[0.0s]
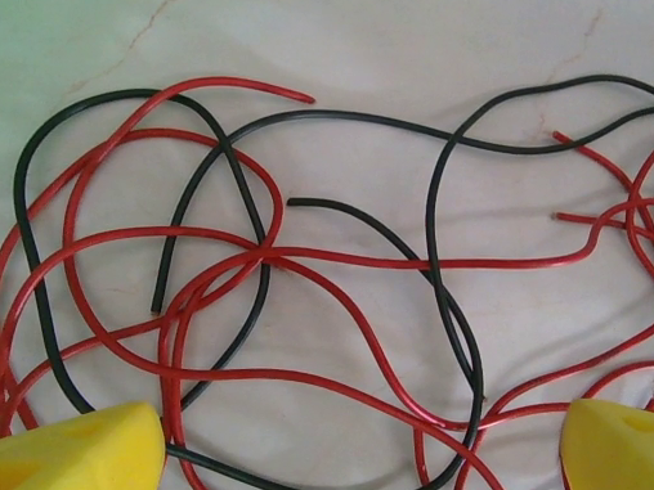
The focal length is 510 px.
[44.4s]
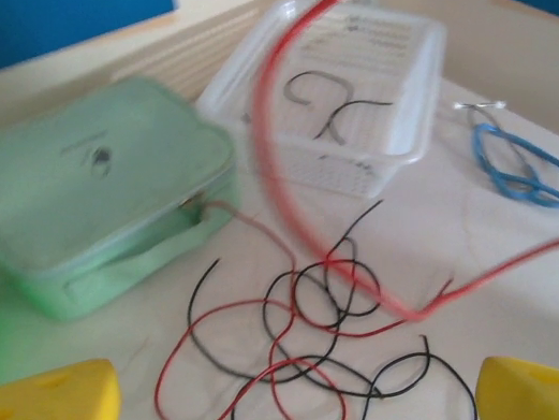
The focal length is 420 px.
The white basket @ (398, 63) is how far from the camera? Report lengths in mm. 686 millimeters.
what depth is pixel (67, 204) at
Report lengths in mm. 412 millimeters.
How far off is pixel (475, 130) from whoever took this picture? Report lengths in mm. 598 millimeters.
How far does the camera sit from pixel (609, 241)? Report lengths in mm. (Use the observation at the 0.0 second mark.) 209 millimeters.
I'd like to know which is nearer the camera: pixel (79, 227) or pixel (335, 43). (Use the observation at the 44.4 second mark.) Pixel (79, 227).
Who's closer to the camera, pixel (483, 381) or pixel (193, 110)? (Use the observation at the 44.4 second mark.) Pixel (483, 381).
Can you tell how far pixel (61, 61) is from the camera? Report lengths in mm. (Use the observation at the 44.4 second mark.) 532 millimeters.
